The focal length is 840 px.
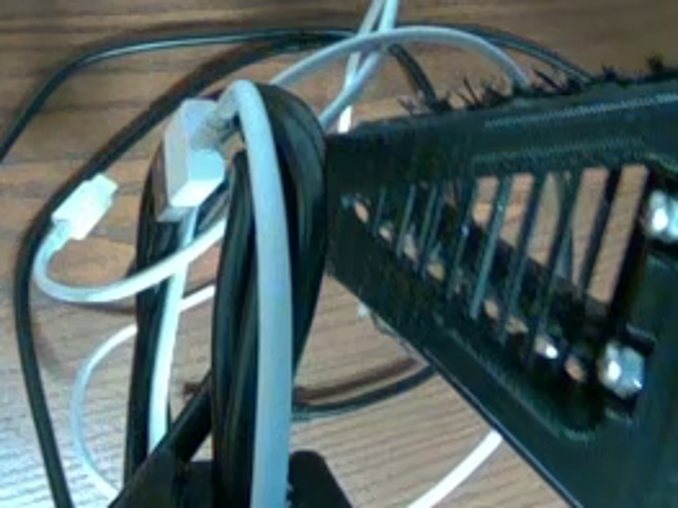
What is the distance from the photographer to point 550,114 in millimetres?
119

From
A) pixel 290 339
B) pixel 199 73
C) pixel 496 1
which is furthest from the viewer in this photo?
pixel 496 1

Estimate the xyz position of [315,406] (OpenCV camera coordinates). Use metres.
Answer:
(-0.009, 0.053, 0.297)

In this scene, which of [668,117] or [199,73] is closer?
[668,117]

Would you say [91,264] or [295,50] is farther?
[295,50]

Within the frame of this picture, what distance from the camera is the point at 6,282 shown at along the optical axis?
0.254m

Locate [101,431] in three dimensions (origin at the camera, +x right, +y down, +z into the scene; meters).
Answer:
(-0.077, 0.057, 0.266)

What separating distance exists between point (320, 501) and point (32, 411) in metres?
0.201

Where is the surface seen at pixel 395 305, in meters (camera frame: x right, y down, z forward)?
(0.009, 0.008, 0.138)

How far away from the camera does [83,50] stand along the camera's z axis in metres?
0.264

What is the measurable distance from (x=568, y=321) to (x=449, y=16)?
22.2 centimetres

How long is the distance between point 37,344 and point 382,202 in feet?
0.529

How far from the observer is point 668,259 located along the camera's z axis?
112 millimetres

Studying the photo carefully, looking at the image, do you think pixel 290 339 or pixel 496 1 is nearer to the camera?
pixel 290 339

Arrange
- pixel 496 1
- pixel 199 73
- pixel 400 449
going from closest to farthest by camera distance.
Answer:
pixel 199 73 → pixel 400 449 → pixel 496 1

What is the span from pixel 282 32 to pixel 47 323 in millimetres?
128

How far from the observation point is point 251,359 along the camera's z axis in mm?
91

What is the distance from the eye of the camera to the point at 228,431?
0.289 ft

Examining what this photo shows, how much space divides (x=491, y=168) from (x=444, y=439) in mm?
209

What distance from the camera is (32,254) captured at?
257 millimetres

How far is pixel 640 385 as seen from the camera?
11.4cm

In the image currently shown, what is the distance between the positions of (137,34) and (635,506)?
0.217 m

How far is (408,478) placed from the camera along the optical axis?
0.312 m
